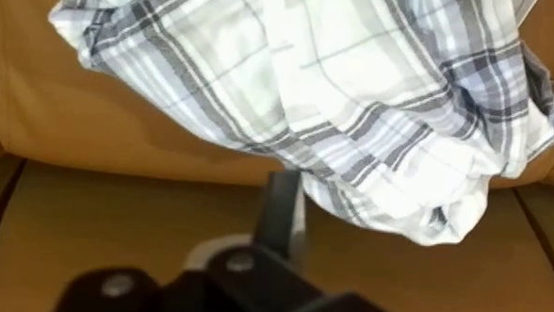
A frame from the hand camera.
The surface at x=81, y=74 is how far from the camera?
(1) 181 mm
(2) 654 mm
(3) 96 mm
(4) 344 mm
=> (2)
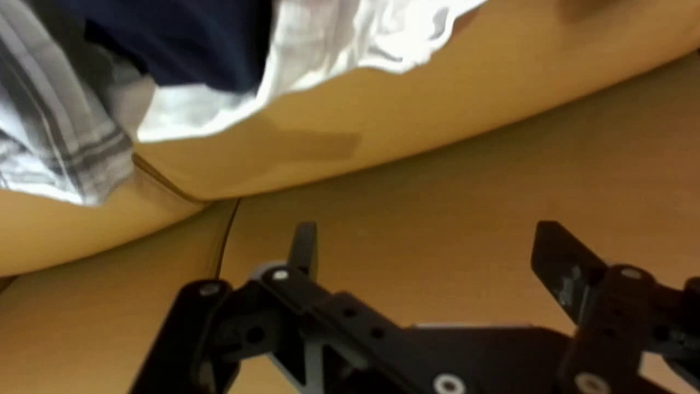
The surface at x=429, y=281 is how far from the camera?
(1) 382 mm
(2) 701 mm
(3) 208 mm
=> (1)
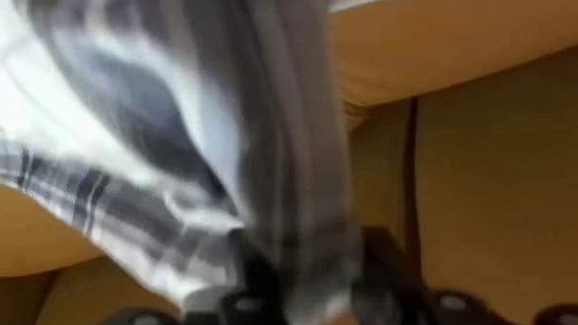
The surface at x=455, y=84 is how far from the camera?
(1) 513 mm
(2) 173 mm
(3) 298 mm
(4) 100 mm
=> (1)
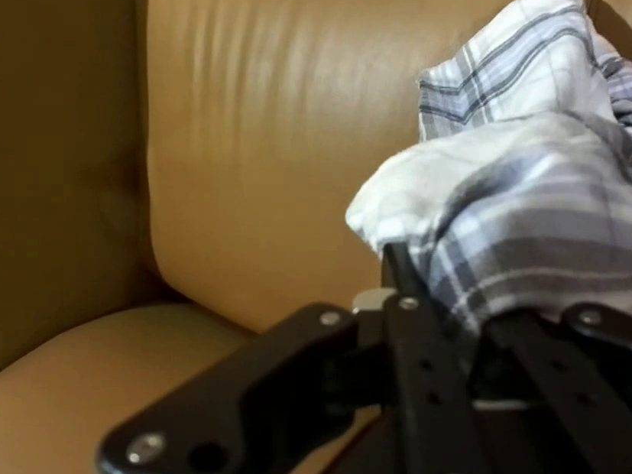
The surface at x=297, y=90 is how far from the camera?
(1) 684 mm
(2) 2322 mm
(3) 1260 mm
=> (1)
